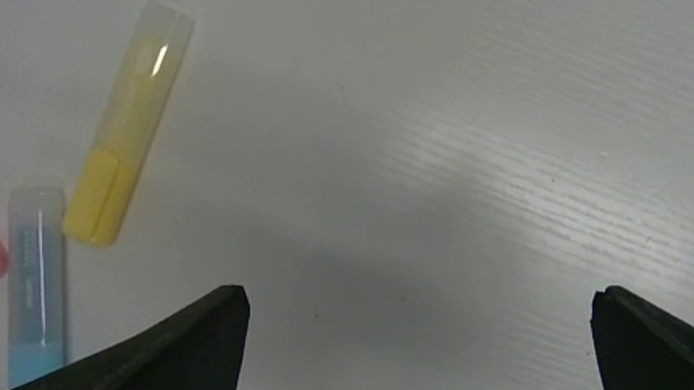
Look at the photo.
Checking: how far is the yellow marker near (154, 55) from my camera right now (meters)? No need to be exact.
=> 0.29 m.
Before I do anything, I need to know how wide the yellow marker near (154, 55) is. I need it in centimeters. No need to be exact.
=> 2 cm.
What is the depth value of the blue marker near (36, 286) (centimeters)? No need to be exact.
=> 29 cm.
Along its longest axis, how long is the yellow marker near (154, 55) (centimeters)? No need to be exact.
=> 12 cm.
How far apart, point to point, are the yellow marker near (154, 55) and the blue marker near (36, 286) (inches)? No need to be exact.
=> 5 in.
